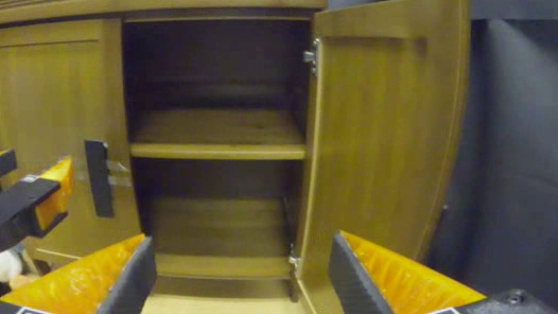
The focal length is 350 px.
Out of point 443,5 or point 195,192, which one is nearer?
point 443,5

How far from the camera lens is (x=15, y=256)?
54.6 cm

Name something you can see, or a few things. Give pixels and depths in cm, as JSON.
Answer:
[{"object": "handle", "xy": [98, 178], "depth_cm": 44.5}]

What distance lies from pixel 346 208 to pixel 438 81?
8.82 inches

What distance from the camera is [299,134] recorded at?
1.912 feet

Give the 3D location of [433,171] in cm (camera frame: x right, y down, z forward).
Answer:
(10.7, 1.4, 21.7)

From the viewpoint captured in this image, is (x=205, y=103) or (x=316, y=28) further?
(x=205, y=103)

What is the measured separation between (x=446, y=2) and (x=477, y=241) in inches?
37.81

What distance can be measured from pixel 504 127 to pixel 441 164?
0.770 m

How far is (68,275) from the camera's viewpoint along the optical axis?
0.103 m

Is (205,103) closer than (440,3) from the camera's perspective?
No

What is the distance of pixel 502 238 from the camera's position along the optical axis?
77.4 cm

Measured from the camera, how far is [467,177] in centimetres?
96.1

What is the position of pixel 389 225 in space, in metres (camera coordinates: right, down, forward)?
(0.099, 0.071, 0.287)

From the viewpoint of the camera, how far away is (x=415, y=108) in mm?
234

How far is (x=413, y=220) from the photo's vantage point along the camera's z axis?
0.247 meters

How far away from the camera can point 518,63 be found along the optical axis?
0.686m

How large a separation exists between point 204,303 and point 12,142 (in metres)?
0.504
